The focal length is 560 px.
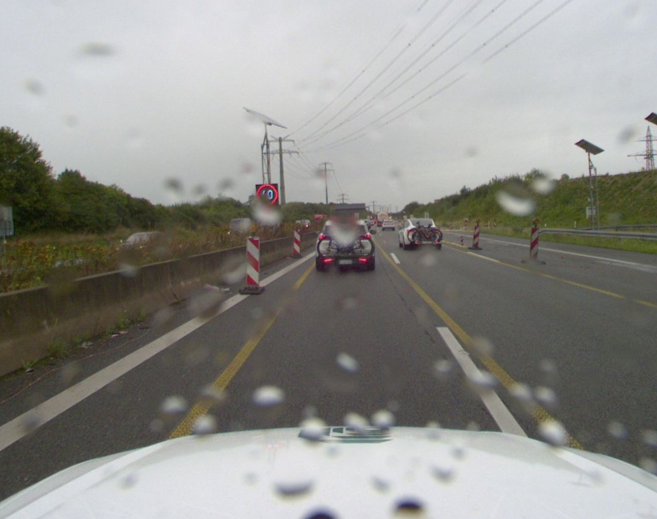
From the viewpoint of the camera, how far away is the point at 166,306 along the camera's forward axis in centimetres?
997

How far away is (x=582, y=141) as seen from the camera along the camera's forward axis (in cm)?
3545

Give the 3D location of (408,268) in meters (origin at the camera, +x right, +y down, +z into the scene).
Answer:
(2.49, 0.23, 17.46)

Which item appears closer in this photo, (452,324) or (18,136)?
(452,324)

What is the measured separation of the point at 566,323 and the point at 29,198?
58867mm

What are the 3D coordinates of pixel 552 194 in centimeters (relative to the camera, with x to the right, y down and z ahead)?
(2981, -867, 7331)

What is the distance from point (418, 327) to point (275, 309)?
2797mm

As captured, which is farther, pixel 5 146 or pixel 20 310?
pixel 5 146

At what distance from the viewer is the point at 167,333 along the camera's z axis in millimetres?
7715

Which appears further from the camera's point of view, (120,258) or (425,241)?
(425,241)

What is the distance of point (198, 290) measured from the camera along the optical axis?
1191 cm

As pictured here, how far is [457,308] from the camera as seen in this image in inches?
371

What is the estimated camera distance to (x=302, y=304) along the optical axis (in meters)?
10.2

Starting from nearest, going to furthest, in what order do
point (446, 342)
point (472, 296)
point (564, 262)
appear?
point (446, 342), point (472, 296), point (564, 262)

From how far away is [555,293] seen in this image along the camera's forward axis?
442 inches

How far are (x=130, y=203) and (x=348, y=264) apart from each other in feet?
206

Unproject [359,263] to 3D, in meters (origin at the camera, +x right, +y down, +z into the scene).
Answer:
(0.86, 0.09, 15.75)

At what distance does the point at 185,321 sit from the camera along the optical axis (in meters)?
8.74

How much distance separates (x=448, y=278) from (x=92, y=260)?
8590 millimetres

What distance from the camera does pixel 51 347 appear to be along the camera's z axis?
21.1 ft

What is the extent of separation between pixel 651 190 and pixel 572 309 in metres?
56.9

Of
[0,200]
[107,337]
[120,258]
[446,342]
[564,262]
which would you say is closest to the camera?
[446,342]

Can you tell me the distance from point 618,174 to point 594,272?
57.9m
